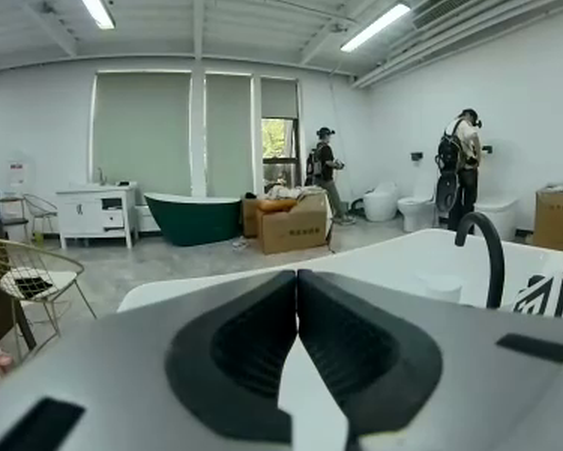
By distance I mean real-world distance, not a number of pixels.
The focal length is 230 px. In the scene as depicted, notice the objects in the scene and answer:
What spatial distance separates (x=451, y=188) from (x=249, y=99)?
10.011ft

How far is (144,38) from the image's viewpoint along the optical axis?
2126 mm

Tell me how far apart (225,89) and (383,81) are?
2764 mm

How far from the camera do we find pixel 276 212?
96.38 inches

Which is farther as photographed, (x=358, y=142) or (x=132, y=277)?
(x=358, y=142)

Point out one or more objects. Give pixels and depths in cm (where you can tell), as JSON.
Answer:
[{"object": "wire chair", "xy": [32, 280]}, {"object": "dark green tub", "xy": [195, 217], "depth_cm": 266.2}]

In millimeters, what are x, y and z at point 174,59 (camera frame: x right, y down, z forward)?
(-1658, -2374, 2601)

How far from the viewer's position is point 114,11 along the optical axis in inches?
57.91

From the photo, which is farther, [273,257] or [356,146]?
[356,146]

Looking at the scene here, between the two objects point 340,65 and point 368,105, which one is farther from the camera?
point 368,105

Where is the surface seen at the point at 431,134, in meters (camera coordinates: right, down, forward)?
(2.200, -1.211, 2.717)

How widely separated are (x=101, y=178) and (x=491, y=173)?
515.6cm

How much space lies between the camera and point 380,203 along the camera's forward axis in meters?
3.273

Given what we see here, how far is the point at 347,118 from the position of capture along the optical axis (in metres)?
3.636

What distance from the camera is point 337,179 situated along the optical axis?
151.38 inches

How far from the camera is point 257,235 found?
2943mm

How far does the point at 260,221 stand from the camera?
8.171 ft

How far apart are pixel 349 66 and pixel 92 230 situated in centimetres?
456.6
